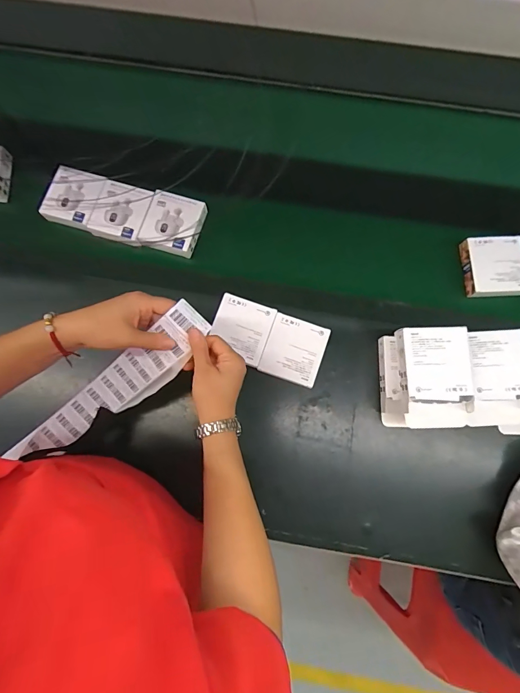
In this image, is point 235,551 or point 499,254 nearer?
point 235,551

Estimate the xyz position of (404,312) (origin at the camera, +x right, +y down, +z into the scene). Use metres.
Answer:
(0.232, -0.056, 0.574)

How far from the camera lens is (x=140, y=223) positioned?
606 millimetres

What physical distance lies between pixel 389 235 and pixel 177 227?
15.83 inches

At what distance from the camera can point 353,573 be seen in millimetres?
1153

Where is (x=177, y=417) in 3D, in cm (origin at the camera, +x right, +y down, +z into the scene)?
(-12.9, 11.0, 57.0)

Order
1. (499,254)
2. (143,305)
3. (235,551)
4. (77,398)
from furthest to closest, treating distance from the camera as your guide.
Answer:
(499,254) > (77,398) > (143,305) > (235,551)

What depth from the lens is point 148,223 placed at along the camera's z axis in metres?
0.605

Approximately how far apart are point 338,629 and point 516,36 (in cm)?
145.3

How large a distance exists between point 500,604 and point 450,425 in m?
0.346

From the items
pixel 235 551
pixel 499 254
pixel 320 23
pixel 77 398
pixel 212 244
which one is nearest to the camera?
pixel 320 23

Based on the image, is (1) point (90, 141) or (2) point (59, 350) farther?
(1) point (90, 141)

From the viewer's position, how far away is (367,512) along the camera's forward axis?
537 mm

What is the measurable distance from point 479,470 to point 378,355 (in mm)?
230

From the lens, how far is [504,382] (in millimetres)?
513

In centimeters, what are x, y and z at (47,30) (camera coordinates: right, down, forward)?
(-34.9, -52.0, 58.3)

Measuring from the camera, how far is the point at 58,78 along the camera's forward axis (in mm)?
732

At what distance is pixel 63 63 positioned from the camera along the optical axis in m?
0.712

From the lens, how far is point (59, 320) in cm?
38.4

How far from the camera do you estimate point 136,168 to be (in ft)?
2.619

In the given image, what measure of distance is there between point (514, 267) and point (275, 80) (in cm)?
56.2

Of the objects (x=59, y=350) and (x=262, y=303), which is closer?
(x=59, y=350)

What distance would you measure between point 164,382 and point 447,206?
582 mm
